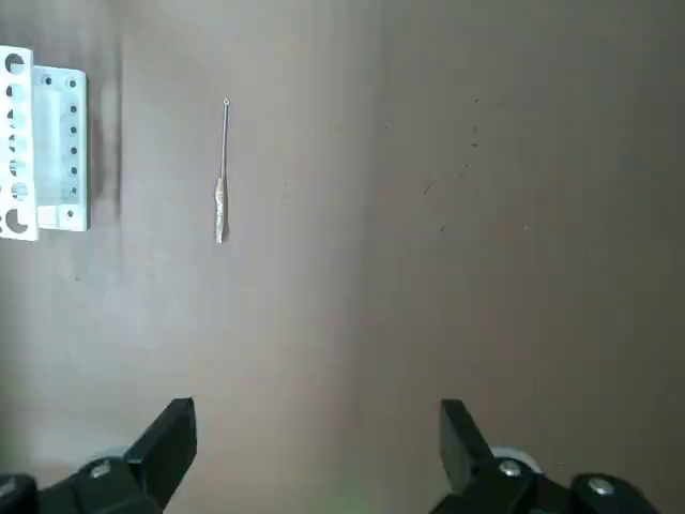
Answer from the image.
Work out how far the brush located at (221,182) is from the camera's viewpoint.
57.4 centimetres
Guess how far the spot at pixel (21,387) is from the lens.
65.0 centimetres
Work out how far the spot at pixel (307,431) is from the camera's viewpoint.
63.6 centimetres
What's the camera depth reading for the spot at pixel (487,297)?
58.4 centimetres
